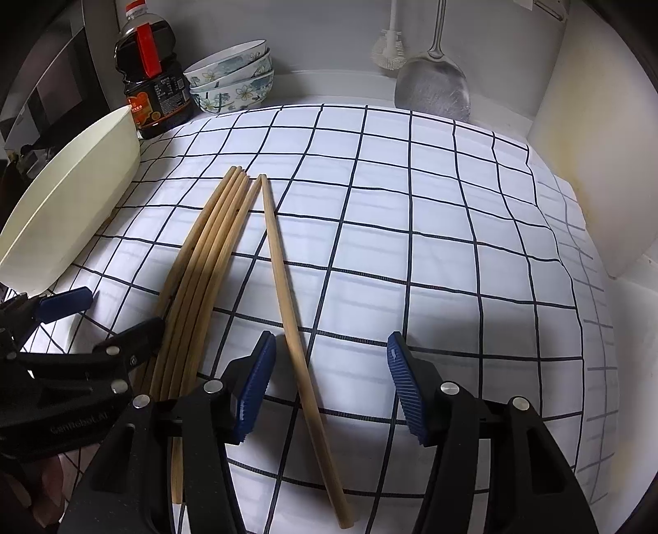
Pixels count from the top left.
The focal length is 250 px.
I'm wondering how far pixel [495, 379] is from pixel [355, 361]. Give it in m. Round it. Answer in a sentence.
Between pixel [355, 361] and pixel [495, 379], the distance is 0.08 metres.
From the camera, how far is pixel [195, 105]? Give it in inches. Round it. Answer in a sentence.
Looking through the camera, pixel [195, 105] is about 12 inches away.
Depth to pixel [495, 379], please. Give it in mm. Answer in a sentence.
Pixel [495, 379] has a depth from the camera of 110 millimetres.
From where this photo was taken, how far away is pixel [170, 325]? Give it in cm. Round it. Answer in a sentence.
From where the picture was taken, pixel [170, 325] is about 13 centimetres away.
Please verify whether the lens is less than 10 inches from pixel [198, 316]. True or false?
true
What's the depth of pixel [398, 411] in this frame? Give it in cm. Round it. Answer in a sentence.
The camera sees pixel [398, 411] at a depth of 11 centimetres.
